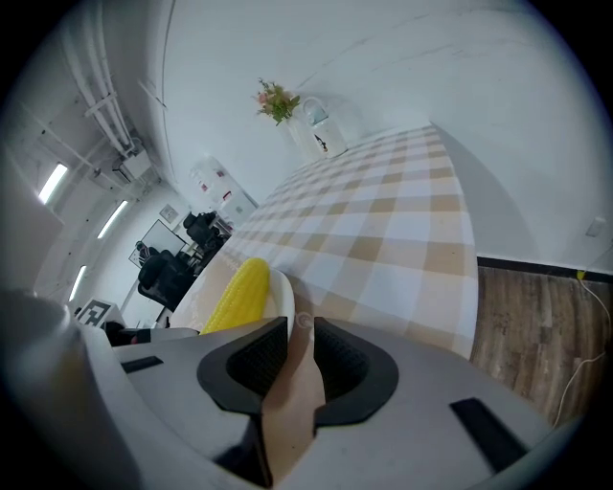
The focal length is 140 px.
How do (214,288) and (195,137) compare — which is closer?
(214,288)

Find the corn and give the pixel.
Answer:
[237,293]

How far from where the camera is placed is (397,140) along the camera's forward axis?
294 millimetres

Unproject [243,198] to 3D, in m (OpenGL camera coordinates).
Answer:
(-0.673, 0.549, -1.528)

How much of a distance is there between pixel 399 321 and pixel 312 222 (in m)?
0.188

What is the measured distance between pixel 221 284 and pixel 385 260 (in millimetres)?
306

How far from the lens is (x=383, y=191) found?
0.608 ft

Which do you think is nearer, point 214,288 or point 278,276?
point 278,276

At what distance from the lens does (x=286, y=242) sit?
0.791 ft

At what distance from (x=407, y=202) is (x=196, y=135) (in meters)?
1.802

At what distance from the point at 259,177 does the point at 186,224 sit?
239.2 centimetres

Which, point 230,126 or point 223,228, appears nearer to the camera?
point 230,126

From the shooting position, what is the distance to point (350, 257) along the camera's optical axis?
144 mm

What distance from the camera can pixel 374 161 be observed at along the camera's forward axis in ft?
0.898

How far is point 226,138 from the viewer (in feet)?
2.928

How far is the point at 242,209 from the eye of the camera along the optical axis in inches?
60.28

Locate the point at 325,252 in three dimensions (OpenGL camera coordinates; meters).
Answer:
(0.027, -0.007, -0.172)

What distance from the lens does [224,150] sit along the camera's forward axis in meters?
1.042
